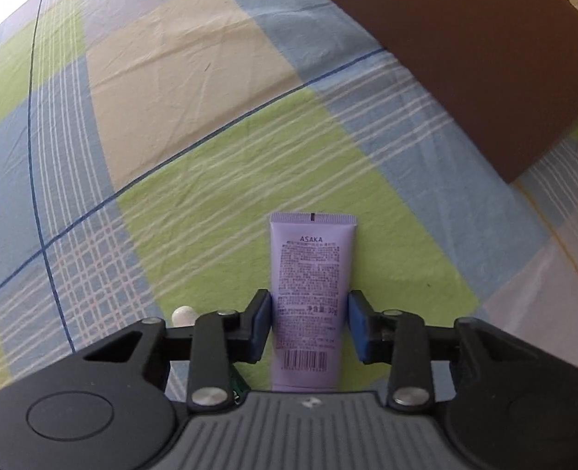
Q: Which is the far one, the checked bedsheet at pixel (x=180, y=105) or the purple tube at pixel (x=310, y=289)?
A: the checked bedsheet
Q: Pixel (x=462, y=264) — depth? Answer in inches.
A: about 6.7 inches
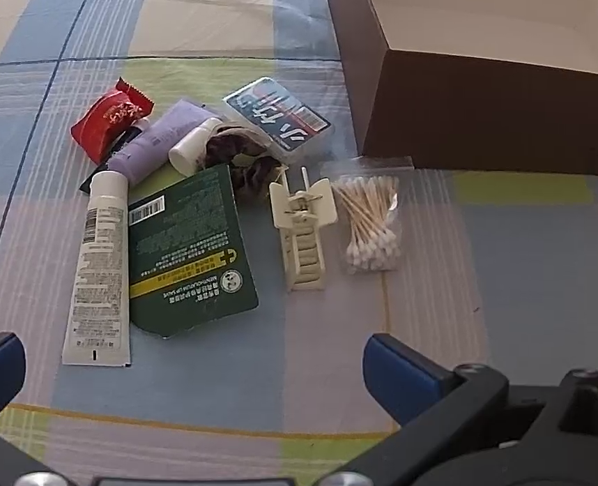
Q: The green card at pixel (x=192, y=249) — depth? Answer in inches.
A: about 13.4 inches
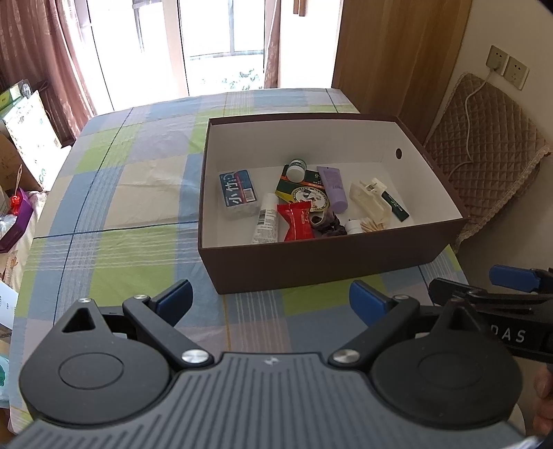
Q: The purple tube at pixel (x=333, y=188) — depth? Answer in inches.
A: about 16.6 inches
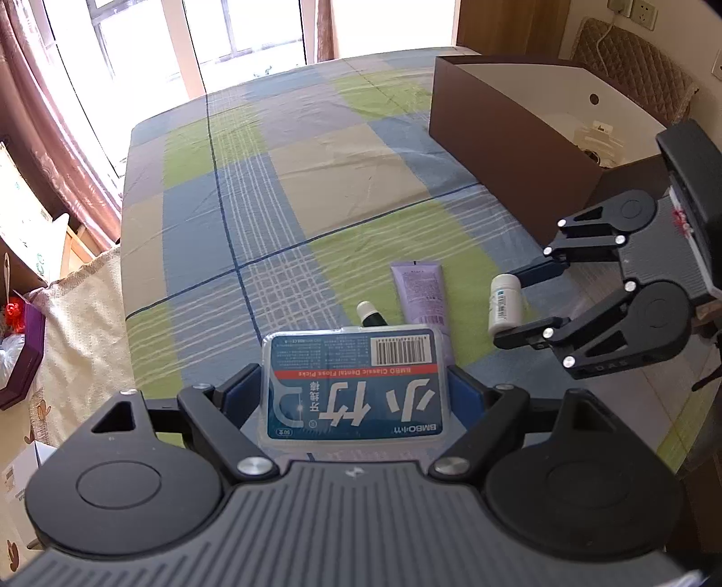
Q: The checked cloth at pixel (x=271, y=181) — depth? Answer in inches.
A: about 14.7 inches
